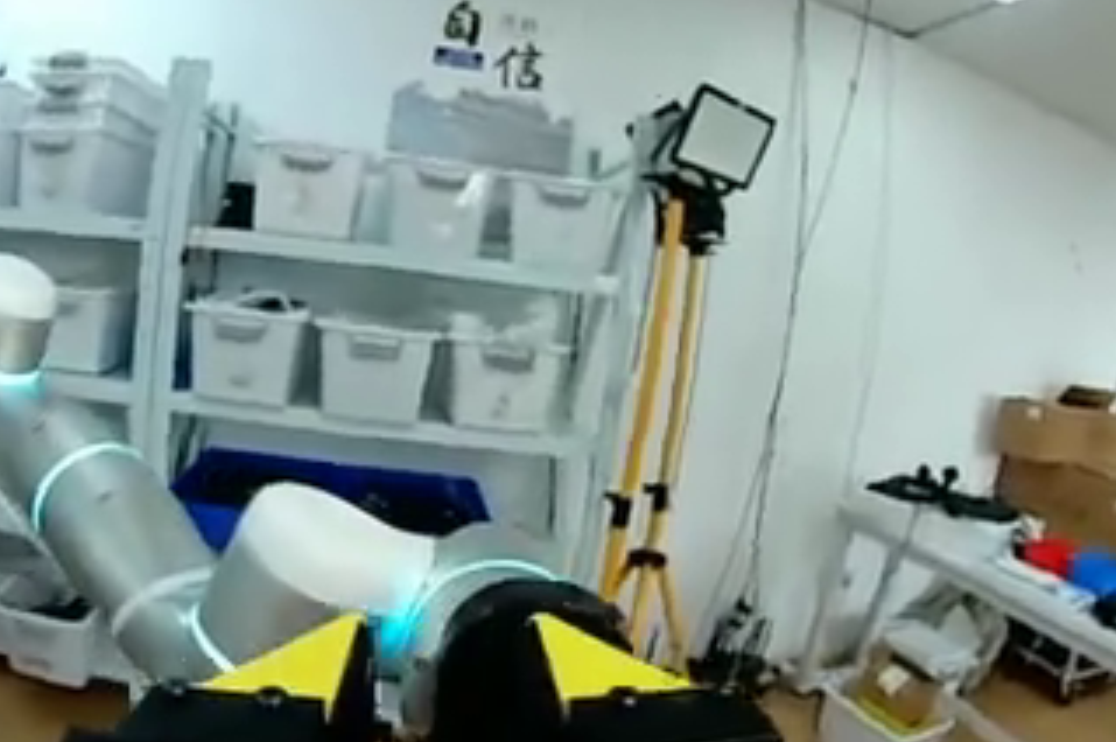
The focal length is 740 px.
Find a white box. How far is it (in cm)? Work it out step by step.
Location: (372, 362)
Opposite edges: (322, 365), (426, 378)
Span in the image = √((426 - 322)² + (378 - 365)²) = 105 px
True span ≈ 24.8 cm
Distance = focal length · true span / span in the image = 740 · 24.8 / 105 = 174.8 cm
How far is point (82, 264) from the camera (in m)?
2.102
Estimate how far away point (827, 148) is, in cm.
247.1
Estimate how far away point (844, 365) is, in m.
2.559
